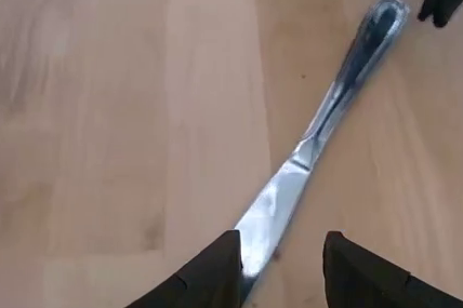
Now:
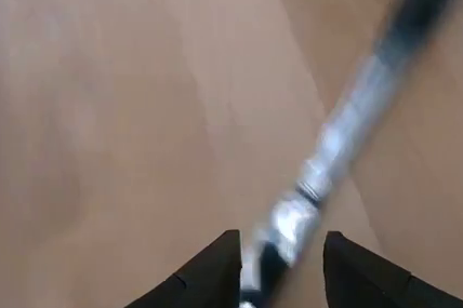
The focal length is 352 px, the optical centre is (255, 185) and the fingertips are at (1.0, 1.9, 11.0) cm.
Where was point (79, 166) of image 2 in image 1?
[47, 84]
